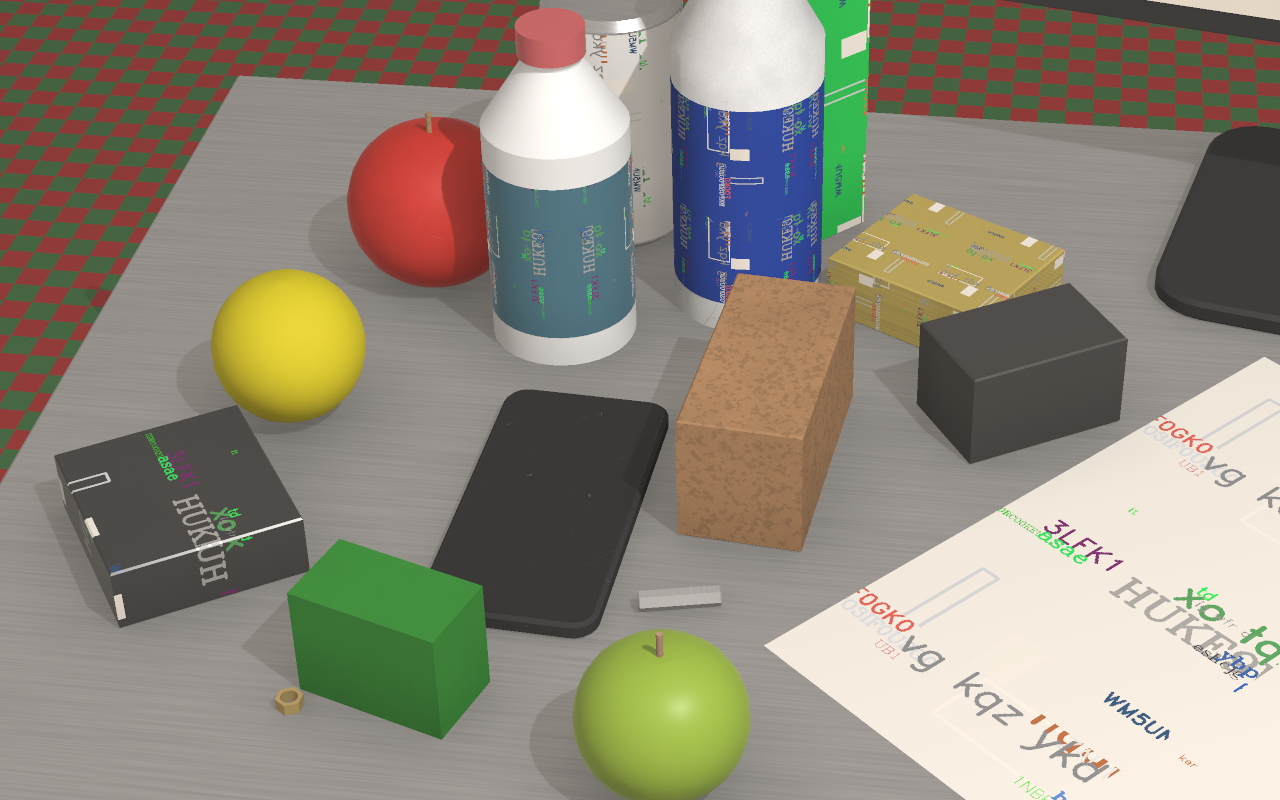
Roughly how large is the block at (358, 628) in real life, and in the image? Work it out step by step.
True size: about 8.0 cm
Edge pixels: (289, 605), (488, 671)
Size in pixels = sqrt((488 - 289)^2 + (671 - 605)^2) = 210 px
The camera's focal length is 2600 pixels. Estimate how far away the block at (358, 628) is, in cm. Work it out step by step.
Depth = focal length * true size / size in pixels = 2600 * 8.0 / 210 = 99.0 cm
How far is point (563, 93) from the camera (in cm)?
110.5
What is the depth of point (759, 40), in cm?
110.5
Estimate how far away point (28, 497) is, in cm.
110.1
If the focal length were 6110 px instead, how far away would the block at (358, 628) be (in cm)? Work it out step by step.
Depth = focal length * true size / size in pixels = 6110 * 8.0 / 210 = 232.8 cm
